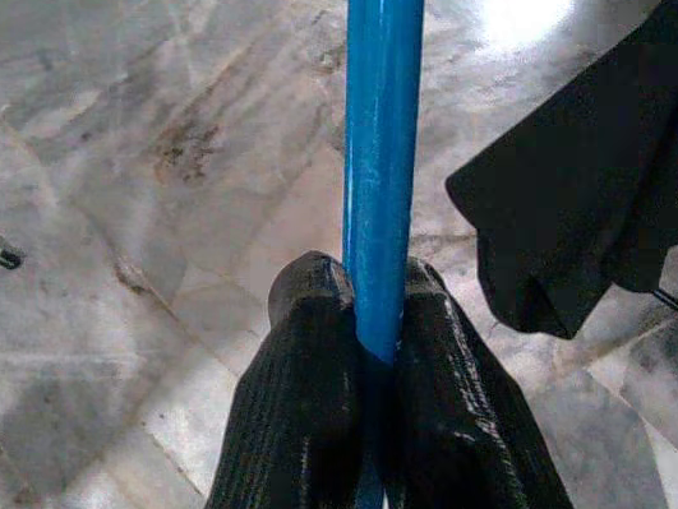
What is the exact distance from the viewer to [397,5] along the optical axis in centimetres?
6.3

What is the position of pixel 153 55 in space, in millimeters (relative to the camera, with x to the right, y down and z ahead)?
(-410, -441, 1131)

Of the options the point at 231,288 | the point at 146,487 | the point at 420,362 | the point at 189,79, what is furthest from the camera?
the point at 189,79

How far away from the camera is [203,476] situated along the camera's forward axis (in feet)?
2.345

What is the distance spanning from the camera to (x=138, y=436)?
727 mm

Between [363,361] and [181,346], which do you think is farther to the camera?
[181,346]

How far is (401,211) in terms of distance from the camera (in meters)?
0.066

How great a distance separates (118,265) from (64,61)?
1.735ft

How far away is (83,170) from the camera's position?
941 mm

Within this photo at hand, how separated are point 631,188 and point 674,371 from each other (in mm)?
614

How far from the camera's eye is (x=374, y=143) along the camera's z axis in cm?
6.5

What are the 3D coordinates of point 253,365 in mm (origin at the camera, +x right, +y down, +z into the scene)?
(-11, 15, 68)

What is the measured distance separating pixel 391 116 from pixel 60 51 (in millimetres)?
1266

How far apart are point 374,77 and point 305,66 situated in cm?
119.6

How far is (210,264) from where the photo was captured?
882mm

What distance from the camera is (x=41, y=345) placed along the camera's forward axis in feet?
2.528

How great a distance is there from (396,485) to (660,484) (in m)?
0.929

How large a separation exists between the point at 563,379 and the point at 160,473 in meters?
0.648

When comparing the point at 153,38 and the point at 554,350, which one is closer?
the point at 554,350

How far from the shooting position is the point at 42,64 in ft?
3.498

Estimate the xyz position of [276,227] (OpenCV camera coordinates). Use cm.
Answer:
(-11.5, -4.8, 94.1)

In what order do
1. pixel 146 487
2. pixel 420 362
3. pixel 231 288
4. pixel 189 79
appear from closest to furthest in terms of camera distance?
pixel 420 362 → pixel 146 487 → pixel 231 288 → pixel 189 79

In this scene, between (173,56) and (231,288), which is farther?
(173,56)
